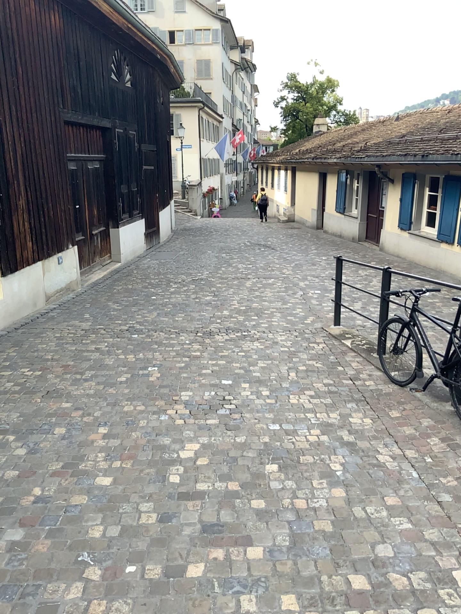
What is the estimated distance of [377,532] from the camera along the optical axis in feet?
8.51

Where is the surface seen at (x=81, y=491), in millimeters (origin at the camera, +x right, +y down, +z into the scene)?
(-862, 1118, 2984)

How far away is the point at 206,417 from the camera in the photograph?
4016 millimetres

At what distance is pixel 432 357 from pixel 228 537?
9.37ft

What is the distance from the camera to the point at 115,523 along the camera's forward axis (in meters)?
2.69

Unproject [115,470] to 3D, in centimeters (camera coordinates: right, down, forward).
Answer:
(-72, 107, 323)

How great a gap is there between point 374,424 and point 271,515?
4.74 feet

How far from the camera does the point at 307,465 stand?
329cm

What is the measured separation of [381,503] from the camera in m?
2.85

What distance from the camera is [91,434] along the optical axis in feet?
12.2

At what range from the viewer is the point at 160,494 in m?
2.96

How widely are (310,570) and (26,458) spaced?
2.01 metres

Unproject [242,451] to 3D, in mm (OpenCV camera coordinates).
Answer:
(88, 1026, 3482)

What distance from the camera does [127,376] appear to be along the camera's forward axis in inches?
193

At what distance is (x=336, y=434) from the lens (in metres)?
3.73

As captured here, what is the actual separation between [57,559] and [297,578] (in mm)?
1121
